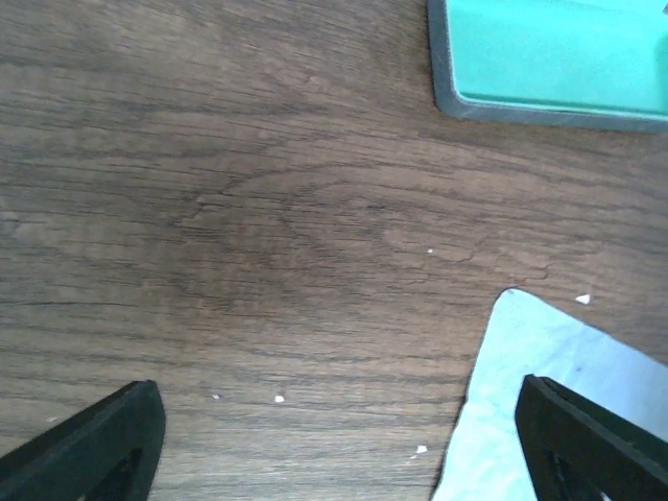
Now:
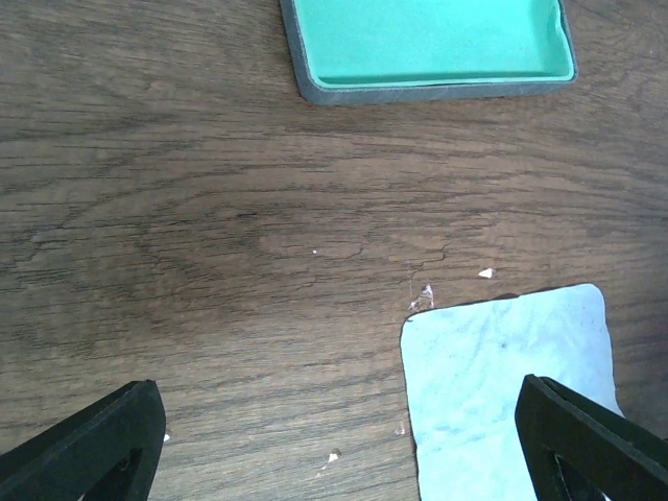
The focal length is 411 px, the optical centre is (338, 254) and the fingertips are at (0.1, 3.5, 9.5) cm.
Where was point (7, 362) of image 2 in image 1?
[163, 304]
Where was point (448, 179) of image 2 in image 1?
[558, 202]
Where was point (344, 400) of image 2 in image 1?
[439, 396]
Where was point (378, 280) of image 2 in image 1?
[483, 287]
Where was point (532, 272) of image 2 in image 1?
[628, 306]
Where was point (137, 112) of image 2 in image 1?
[295, 101]
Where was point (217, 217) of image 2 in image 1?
[350, 205]
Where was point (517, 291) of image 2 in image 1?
[610, 322]
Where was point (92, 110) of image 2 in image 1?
[259, 94]
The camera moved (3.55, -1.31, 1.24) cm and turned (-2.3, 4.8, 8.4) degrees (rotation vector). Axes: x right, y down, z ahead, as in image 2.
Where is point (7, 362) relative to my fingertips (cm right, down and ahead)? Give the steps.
Same point in image 1: (163, 304)
Lens distortion: small
Corrected for the turn = (163, 304) rotated by (2.3, -4.8, -8.4) degrees = (130, 317)
Shift in x = 130 − 7 = 123 px
Pixels from centre = 130 − 338 = -208 px
Depth = (focal length × move right − pixels from centre × move ahead) / shift = (411 × 3.55 − (-208) × 1.24) / 123 = (1459.05 − (-257.92)) / 123 = 1716.97 / 123 = 14.0 cm
Right of the camera ≈ -11.4 cm
Down from the camera ≈ 3.8 cm
Offset = (right, down, depth) − fingertips = (-11.4, 3.8, 14.0) − (0.1, 3.5, 9.5) = (-11.5, 0.3, 4.5) cm
Would the fingertips close on that exact spot? no
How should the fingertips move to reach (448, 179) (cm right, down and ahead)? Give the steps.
Same point in image 1: (558, 202)
Lens distortion: small
Corrected for the turn = (558, 202) rotated by (2.3, -4.8, -8.4) degrees = (506, 159)
Shift in x = 506 − 448 = 58 px
Pixels from centre = 506 − 338 = 168 px
Depth = (focal length × move right − pixels from centre × move ahead) / shift = (411 × 3.55 − 168 × 1.24) / 58 = (1459.05 − 208.32) / 58 = 1250.73 / 58 = 21.6 cm
Right of the camera = (x − centre x) × depth / focal length = (448 − 338) × 21.6 / 411 = 5.8 cm
Down from the camera = (y − centre y) × depth / focal length = (179 − 254) × 21.6 / 411 = -3.9 cm
Offset = (right, down, depth) − fingertips = (5.8, -3.9, 21.6) − (0.1, 3.5, 9.5) = (5.7, -7.4, 12.1) cm
Would the fingertips close on that exact spot? no
